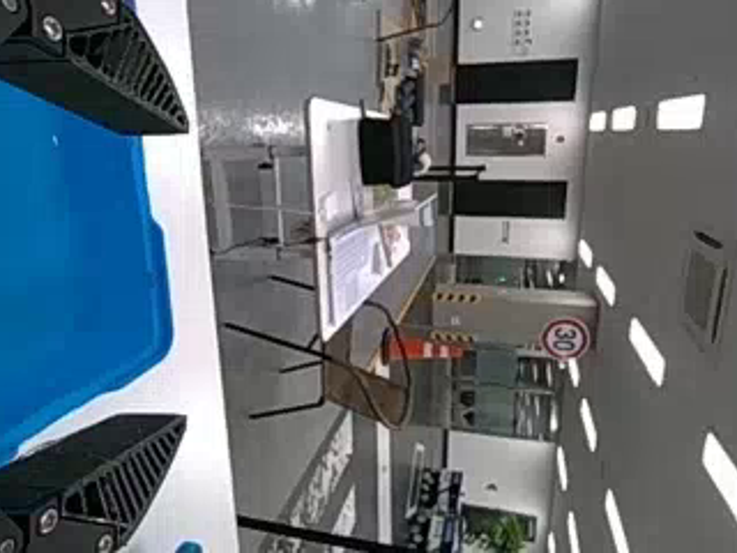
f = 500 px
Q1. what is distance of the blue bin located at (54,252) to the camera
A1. 0.42 m.

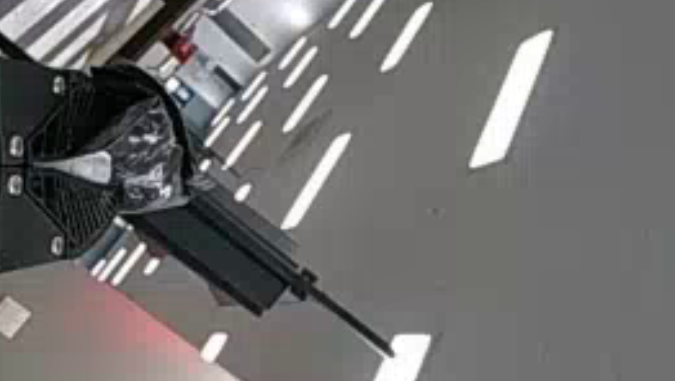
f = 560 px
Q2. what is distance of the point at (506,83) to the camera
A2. 3.91 m.

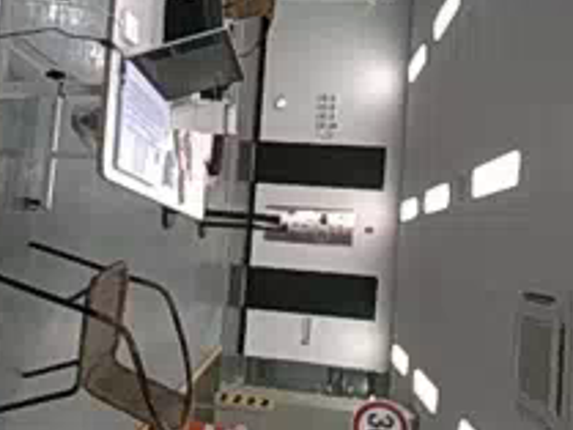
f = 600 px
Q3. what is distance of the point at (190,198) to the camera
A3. 2.05 m.

